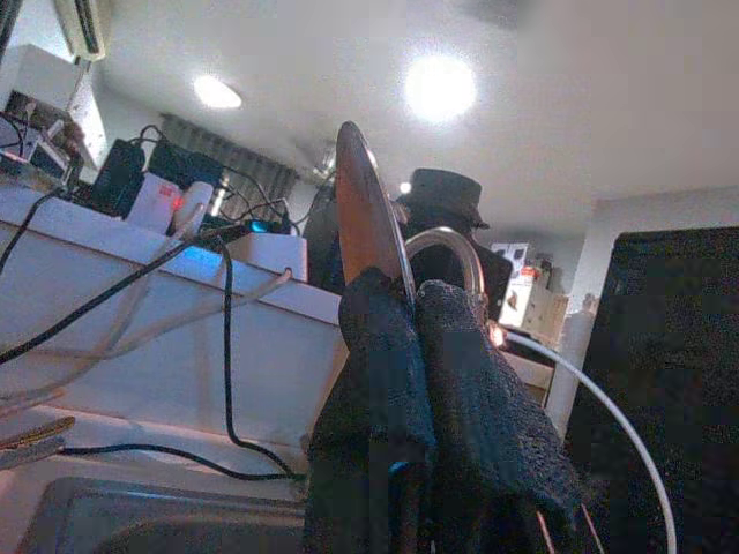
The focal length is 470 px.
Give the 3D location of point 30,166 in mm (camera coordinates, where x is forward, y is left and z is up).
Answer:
(393, 289, 96)

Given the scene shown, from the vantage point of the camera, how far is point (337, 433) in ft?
0.200

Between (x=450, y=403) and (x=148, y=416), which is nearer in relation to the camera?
(x=450, y=403)

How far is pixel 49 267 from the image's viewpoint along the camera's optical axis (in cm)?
43.4

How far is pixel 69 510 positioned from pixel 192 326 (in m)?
0.193

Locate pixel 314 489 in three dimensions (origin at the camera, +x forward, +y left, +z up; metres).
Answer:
(0.061, 0.008, -0.028)

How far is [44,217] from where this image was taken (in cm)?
42.6

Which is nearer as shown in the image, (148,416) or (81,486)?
(81,486)

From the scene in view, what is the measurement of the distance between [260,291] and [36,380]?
224 mm

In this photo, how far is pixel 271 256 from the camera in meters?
0.504

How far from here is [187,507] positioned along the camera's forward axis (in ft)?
1.421

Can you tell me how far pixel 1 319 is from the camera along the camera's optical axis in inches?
16.51

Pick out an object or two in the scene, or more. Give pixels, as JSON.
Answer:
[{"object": "spoon", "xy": [364, 221]}]

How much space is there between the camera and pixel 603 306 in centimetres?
63.2

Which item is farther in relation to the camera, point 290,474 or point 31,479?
point 290,474

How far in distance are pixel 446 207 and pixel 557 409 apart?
0.354m

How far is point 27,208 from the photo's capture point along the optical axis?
419 millimetres

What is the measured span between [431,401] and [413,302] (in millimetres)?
29
